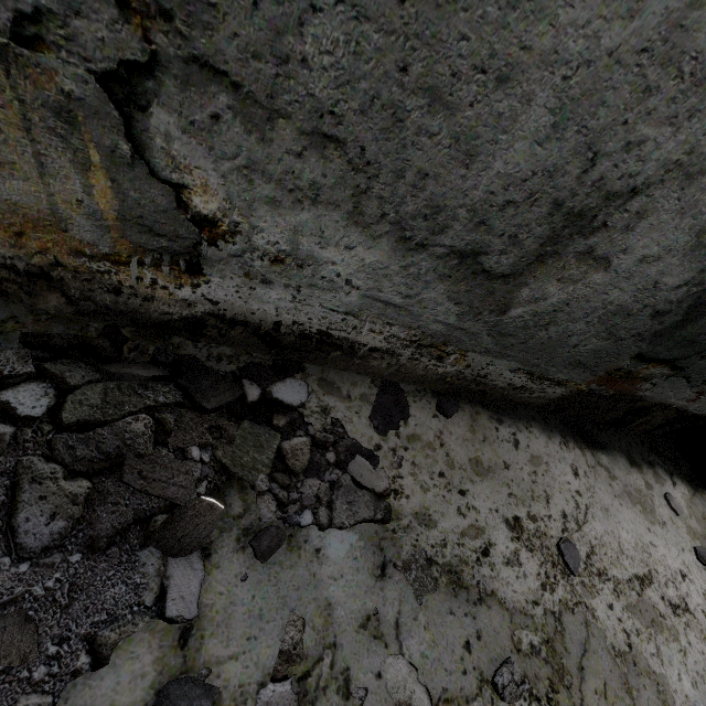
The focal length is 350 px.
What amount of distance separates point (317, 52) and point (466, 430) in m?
2.15

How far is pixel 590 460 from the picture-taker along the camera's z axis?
9.02 ft

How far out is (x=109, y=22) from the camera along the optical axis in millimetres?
958

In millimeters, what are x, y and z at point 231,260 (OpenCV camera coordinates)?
(-544, -411, 1576)

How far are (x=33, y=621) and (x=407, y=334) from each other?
6.13ft

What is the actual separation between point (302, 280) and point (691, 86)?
1.53 metres

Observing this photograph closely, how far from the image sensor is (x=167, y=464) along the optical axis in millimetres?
1373

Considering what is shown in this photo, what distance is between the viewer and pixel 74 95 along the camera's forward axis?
1079mm

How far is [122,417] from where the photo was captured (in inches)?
53.6

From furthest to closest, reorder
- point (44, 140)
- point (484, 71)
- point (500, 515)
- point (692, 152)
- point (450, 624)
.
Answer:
1. point (500, 515)
2. point (450, 624)
3. point (692, 152)
4. point (44, 140)
5. point (484, 71)

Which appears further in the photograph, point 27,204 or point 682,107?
point 27,204

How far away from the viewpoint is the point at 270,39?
1001mm

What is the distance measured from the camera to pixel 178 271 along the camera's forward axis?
5.27 ft

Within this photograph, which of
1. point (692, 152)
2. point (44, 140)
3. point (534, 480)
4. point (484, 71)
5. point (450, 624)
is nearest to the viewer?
point (484, 71)

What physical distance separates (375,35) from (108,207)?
1.12 metres

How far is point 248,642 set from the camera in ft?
4.28

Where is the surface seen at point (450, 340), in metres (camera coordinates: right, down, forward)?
(0.58, -0.08, 2.09)

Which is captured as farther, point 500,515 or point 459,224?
point 500,515

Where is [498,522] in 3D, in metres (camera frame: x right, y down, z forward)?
(0.85, 0.99, 2.06)

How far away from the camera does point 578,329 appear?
207cm

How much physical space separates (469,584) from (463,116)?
2050 millimetres

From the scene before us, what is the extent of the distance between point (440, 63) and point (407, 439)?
1778 millimetres

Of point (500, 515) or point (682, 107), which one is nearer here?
point (682, 107)
